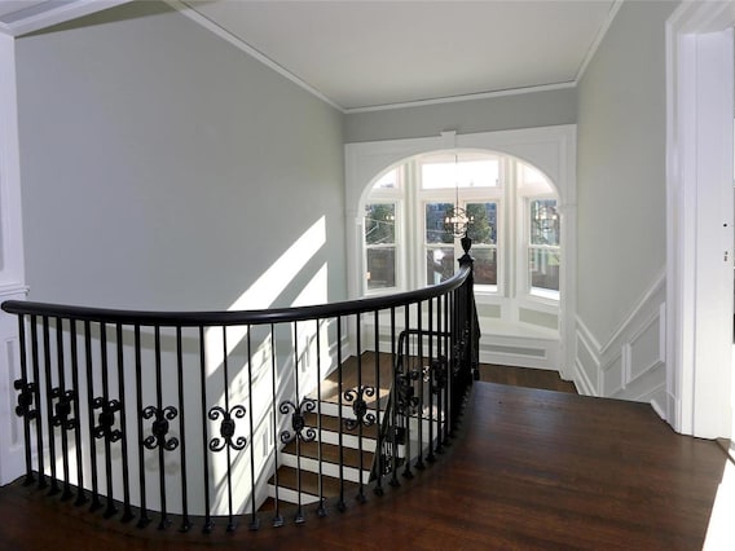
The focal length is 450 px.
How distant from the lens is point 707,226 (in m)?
2.23

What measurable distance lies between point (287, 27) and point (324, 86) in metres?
1.49

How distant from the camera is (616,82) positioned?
340cm

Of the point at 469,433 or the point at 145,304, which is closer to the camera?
the point at 469,433

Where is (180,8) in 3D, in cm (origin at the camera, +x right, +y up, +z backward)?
(-132, 188, -316)

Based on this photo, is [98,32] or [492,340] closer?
[98,32]

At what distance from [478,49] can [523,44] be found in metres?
0.39

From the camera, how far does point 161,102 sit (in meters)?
3.01

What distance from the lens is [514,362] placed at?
641 cm

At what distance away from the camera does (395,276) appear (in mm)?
7934

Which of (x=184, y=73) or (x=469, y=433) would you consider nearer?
(x=469, y=433)

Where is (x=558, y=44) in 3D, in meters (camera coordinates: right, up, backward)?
(1.69, 2.06, -4.11)

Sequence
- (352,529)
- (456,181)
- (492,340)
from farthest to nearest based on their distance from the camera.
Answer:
(456,181)
(492,340)
(352,529)

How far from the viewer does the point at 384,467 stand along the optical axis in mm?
3553

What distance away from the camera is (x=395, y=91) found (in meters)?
5.30

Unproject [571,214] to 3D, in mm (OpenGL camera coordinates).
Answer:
(2352, 712, -5355)

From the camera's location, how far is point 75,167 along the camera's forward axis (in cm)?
243

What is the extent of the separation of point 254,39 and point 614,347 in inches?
150

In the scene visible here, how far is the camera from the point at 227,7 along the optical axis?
324 cm

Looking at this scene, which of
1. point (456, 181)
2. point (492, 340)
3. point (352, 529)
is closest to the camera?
point (352, 529)

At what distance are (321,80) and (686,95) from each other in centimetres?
360

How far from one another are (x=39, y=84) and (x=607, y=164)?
3.87m

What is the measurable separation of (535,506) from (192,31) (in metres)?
3.65
